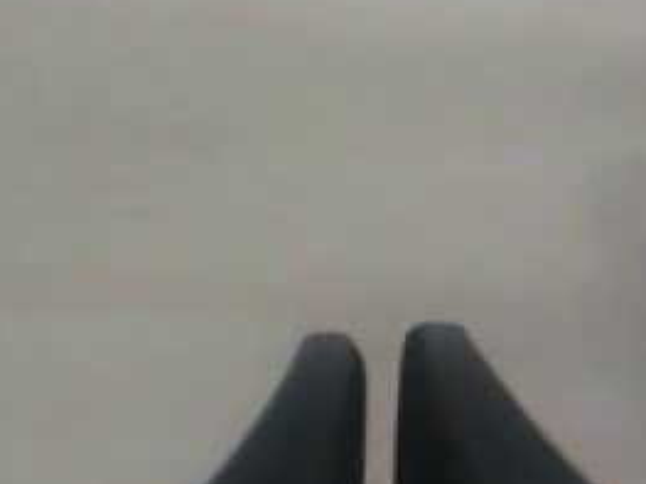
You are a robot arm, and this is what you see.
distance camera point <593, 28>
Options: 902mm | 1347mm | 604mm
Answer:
604mm
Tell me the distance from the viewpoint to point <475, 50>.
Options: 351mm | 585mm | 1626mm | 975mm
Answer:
585mm
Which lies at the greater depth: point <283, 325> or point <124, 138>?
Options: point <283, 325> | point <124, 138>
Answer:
point <124, 138>
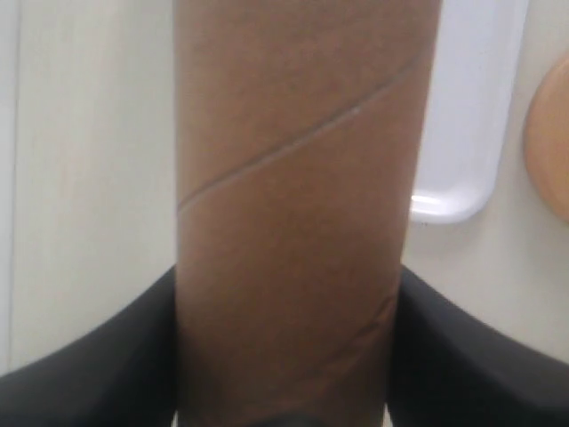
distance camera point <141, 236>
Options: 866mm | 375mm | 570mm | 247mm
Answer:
375mm
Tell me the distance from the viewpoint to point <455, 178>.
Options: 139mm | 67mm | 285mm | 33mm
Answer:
285mm
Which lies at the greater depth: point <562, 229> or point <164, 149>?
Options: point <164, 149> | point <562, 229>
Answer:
point <164, 149>
